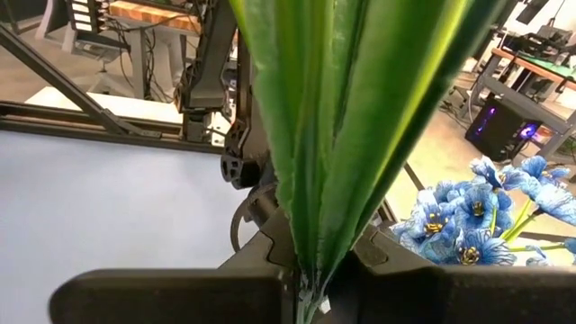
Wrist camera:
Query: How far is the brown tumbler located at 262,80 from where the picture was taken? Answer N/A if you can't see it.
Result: N/A
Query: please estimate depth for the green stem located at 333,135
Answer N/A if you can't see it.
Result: Estimated at 6.0 centimeters.
